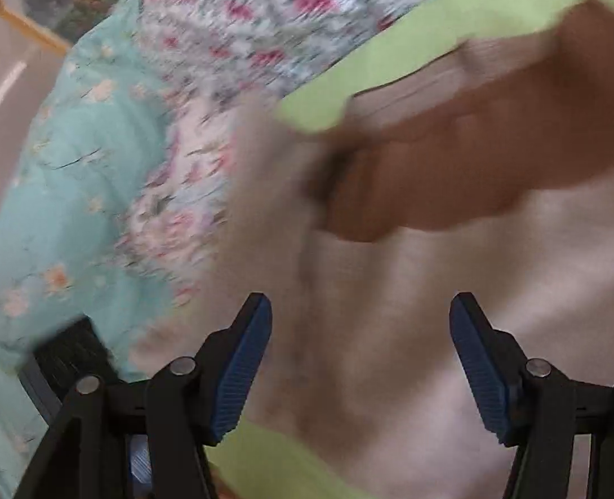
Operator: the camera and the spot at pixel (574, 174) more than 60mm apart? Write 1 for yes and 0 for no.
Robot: 1
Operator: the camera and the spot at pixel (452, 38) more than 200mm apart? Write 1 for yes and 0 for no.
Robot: 1
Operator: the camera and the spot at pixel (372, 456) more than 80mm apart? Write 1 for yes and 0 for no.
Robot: 1
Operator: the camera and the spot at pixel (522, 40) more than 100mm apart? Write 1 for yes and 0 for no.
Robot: 1
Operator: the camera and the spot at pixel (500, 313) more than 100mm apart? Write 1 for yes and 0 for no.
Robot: 1
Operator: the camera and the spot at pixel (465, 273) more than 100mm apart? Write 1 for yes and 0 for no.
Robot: 1
